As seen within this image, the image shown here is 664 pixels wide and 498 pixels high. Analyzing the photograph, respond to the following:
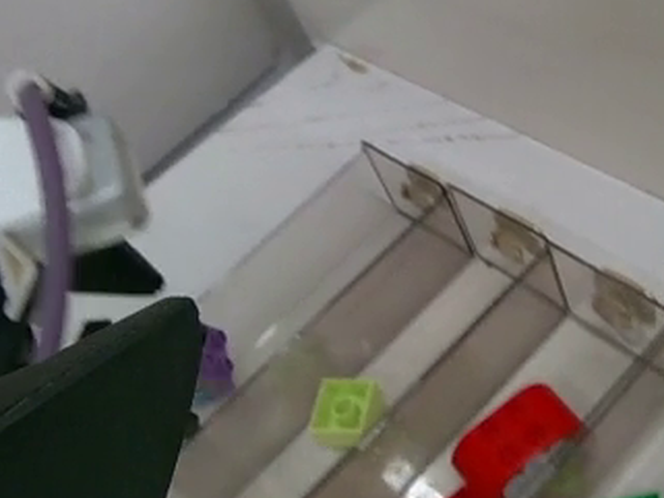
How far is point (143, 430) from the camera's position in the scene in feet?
0.428

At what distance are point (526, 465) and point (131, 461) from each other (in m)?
0.284

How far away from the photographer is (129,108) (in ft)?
2.584

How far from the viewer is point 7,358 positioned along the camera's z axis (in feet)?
1.136

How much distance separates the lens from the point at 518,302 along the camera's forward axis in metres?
0.461

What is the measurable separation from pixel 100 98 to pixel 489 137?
0.376m

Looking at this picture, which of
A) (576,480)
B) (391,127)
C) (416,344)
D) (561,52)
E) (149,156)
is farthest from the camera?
(149,156)

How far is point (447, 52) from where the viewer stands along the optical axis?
1.832 feet

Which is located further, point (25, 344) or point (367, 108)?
point (367, 108)

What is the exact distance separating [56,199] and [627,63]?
27.9 centimetres

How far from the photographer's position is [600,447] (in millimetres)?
377

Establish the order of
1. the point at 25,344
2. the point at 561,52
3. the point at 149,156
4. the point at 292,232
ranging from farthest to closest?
the point at 149,156 → the point at 292,232 → the point at 561,52 → the point at 25,344

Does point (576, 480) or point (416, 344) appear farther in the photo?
point (416, 344)

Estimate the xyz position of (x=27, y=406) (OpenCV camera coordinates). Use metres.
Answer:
(-0.034, 0.018, 0.100)

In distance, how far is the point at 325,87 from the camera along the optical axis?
0.696 metres

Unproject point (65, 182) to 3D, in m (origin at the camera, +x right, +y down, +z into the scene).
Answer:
(-0.088, -0.023, 0.288)

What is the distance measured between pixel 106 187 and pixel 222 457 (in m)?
0.215

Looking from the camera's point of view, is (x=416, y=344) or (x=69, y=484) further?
(x=416, y=344)

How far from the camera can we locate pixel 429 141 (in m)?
0.600

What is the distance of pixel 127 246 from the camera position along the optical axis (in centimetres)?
43.8

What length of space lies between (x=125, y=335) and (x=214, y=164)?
572 millimetres

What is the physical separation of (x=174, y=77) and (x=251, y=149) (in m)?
0.168

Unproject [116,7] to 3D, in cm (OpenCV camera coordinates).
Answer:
(-18.5, -21.1, 73.6)
